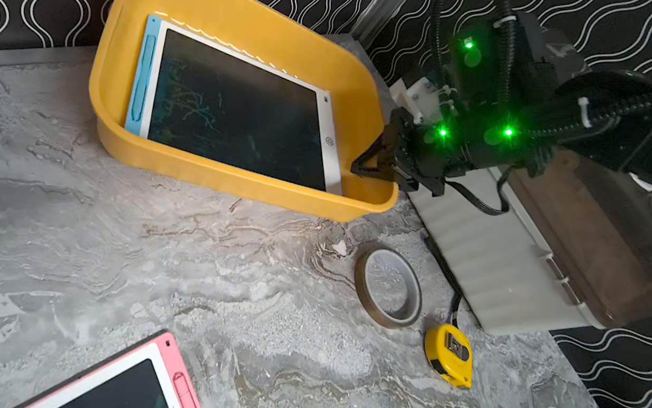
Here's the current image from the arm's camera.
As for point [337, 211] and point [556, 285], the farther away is point [556, 285].
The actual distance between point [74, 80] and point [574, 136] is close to 16.8 inches.
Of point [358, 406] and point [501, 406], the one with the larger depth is point [501, 406].
